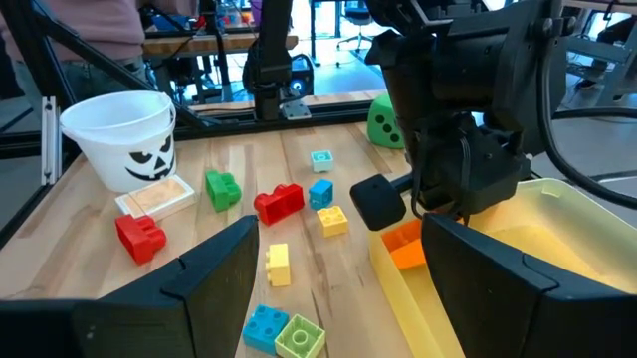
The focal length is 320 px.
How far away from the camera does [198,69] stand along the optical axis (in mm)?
2834

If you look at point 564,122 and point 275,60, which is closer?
point 275,60

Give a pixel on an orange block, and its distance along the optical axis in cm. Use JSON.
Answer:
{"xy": [404, 244], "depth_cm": 35.1}

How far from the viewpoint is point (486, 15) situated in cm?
20.3

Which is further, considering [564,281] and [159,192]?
[159,192]

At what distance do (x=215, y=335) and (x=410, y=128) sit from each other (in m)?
0.25

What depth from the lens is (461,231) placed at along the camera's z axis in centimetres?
9.0

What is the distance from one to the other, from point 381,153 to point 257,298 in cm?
35.2

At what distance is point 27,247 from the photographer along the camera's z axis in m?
0.40

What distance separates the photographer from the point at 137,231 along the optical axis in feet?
1.24

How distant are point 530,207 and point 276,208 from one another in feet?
1.07

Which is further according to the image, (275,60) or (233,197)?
(275,60)

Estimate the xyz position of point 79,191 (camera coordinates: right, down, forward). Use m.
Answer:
(-0.371, 0.022, 0.500)

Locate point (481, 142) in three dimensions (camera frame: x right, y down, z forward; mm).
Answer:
(132, -28, 260)

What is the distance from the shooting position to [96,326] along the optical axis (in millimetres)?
38

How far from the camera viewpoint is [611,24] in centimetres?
272.0

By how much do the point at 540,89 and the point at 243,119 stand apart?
1.903 feet

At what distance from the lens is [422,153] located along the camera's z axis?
0.928ft
